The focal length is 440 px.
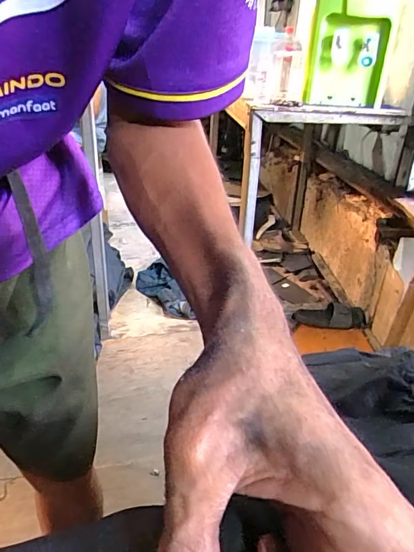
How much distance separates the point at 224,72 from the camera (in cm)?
31.2

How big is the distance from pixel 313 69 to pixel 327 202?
947 mm

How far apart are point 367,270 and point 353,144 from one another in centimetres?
88.0

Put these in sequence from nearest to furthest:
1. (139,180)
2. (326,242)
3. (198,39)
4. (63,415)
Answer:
(198,39)
(139,180)
(63,415)
(326,242)

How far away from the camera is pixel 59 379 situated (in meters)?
0.564

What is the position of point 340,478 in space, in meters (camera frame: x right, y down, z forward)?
(0.040, 0.060, 0.126)

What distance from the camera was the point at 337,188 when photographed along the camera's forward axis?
2374 millimetres

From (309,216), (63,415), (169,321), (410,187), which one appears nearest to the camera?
(63,415)

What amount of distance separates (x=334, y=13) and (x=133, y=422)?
1.547 meters

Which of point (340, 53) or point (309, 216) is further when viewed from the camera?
point (309, 216)

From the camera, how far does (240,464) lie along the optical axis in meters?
0.144

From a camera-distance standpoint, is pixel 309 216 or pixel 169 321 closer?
pixel 169 321

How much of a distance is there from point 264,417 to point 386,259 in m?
1.752

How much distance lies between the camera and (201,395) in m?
0.155

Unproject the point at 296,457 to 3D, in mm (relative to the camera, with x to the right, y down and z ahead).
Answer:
(29, 58, 136)

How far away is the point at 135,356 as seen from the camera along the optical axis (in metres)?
1.740

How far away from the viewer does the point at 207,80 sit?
0.310m

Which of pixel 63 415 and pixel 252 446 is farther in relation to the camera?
pixel 63 415

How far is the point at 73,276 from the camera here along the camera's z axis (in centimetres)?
55.2

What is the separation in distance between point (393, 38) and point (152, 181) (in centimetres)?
179.2

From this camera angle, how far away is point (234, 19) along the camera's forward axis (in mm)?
287

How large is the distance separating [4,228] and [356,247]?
1815mm

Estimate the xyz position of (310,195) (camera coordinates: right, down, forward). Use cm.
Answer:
(64.3, -50.0, 271.4)
